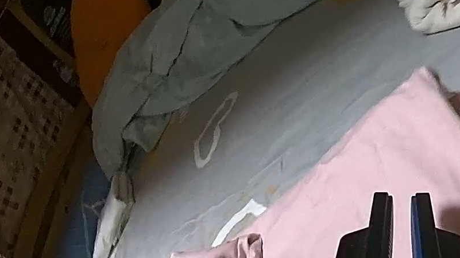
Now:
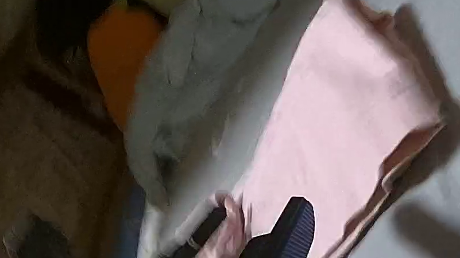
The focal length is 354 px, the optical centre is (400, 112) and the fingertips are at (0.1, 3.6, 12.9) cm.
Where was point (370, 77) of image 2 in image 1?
out of view
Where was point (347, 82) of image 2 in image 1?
[444, 178]
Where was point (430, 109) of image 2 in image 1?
out of view
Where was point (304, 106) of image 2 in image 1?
[376, 181]
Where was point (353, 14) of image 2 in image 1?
[447, 105]
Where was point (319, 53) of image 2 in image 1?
[404, 135]
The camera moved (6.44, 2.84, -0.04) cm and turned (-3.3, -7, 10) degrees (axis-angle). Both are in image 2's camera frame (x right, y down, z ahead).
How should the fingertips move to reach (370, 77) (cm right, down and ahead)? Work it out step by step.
Match in image 1: out of view, so can't triangulate
Estimated depth ≈ 14.9 cm
Right of the camera = (x - centre x) · depth / focal length = (370 - 400) · 14.9 / 354 = -1.3 cm
Down from the camera = (y - centre y) · depth / focal length = (77 - 112) · 14.9 / 354 = -1.5 cm
From the fingertips = (right, down, depth) - fingertips = (-1.3, -1.5, 14.9) - (0.1, 3.6, 12.9) = (-1.4, -5.1, 2.0) cm
Between the fingers? no
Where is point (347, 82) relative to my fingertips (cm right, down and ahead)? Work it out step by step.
Match in image 1: (444, 178)
Lens distortion: small
Without the rotation = (444, 178) rotated by (3.3, 7, -10) degrees = (497, 146)
Disparity in x = 497 - 347 = 150 px
Pixels from centre = 497 - 400 = 97 px
Depth = (focal length · move right - pixels from centre · move ahead) / disparity = (354 · 6.44 - 97 · (-0.04)) / 150 = (2279.76 - (-3.88)) / 150 = 2283.64 / 150 = 15.2 cm
Right of the camera = (x - centre x) · depth / focal length = (347 - 400) · 15.2 / 354 = -2.3 cm
Down from the camera = (y - centre y) · depth / focal length = (82 - 112) · 15.2 / 354 = -1.3 cm
From the fingertips = (right, down, depth) - fingertips = (-2.3, -1.3, 15.2) - (0.1, 3.6, 12.9) = (-2.4, -4.9, 2.3) cm
Between the fingers? no
